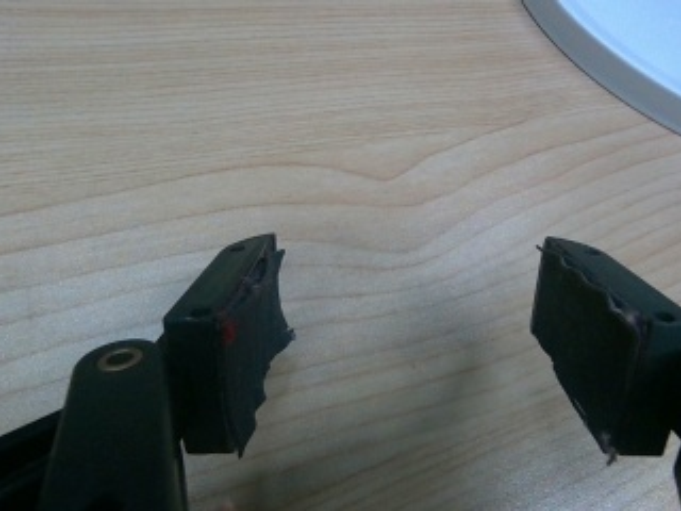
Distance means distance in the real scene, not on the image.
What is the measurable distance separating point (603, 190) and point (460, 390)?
0.087 m

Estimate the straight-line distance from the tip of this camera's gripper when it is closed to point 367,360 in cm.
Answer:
2.1

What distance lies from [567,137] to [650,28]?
64 mm

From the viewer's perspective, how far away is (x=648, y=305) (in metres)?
0.063

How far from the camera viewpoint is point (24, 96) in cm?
14.4

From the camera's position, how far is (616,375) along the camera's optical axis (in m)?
0.065

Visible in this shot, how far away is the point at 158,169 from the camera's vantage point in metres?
0.136

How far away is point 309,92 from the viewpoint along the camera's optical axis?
15.7cm

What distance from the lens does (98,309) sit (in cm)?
11.6

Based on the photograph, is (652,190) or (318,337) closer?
(318,337)

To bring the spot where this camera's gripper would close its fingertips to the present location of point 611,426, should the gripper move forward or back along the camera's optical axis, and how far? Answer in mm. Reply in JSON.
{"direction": "back", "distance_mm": 45}

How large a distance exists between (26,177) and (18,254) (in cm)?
2.4

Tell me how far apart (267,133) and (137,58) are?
2.07 inches

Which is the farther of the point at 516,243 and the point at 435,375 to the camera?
the point at 516,243

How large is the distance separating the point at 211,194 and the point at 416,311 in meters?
0.066

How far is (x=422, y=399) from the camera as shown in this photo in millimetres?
112

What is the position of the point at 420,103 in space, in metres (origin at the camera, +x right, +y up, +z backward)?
(0.028, 0.053, -0.159)

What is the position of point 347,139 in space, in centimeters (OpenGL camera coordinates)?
(0.3, 3.7, -14.8)

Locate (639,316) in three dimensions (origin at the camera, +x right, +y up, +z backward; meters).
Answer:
(0.041, -0.008, -0.060)

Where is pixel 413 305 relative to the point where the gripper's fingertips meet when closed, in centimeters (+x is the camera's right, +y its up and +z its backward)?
(0.4, -0.6, -1.1)

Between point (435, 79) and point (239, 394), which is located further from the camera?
point (435, 79)

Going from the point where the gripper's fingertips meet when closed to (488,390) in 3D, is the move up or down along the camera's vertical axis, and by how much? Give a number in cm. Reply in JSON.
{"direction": "down", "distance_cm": 2.7}

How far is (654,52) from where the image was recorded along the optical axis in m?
0.166

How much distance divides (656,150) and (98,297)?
18.6 centimetres

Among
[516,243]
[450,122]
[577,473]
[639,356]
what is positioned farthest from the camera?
[450,122]

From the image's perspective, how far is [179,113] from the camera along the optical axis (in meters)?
0.147

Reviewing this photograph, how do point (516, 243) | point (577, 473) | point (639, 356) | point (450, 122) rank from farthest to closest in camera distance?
point (450, 122) → point (516, 243) → point (577, 473) → point (639, 356)
